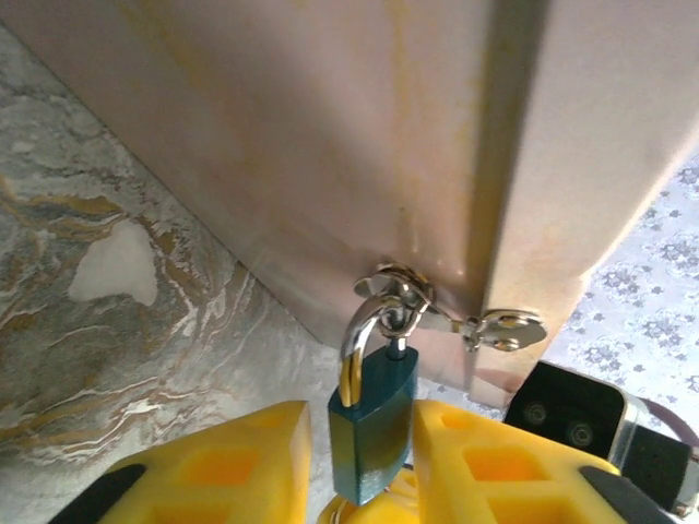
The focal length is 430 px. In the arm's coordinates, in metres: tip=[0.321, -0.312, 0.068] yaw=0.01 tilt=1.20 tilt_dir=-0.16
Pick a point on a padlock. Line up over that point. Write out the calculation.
Padlock: at (371, 420)
Going straight down, the gripper lands at: (360, 423)
Error right in the image ~ -0.005 m (measured parallel to the ground, though from here the point appears right of the landing spot)
Error up in the image ~ 0.010 m
Image right, in the arm's axes = (cos(yaw), sin(yaw)) = (cos(0.01), sin(0.01)) = (1.000, 0.010)
Image up, in the arm's axes = (-sin(yaw), cos(yaw)) = (-0.010, 1.000)
Move = error right * image right + error up * image up = -0.005 * (1.000, 0.010) + 0.010 * (-0.010, 1.000) = (-0.005, 0.010) m
New position = tip + move = (0.321, -0.312) + (-0.005, 0.010) = (0.316, -0.302) m
Distance to move = sqrt((-0.005)**2 + 0.010**2) = 0.011 m
Lined up already (within 0.02 m)? 0.011 < 0.02, so yes
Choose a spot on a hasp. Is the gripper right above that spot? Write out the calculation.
Hasp: at (399, 297)
Going straight down, the gripper lands at: (360, 423)
Error right in the image ~ 0.008 m
Error up in the image ~ 0.031 m
Image right, in the arm's axes = (cos(yaw), sin(yaw)) = (cos(0.01), sin(0.01)) = (1.000, 0.010)
Image up, in the arm's axes = (-sin(yaw), cos(yaw)) = (-0.010, 1.000)
Move = error right * image right + error up * image up = 0.008 * (1.000, 0.010) + 0.031 * (-0.010, 1.000) = (0.008, 0.031) m
New position = tip + move = (0.321, -0.312) + (0.008, 0.031) = (0.329, -0.281) m
Distance to move = sqrt(0.008**2 + 0.031**2) = 0.032 m
Lined up (within 0.02 m)? 0.032 >= 0.02, so no
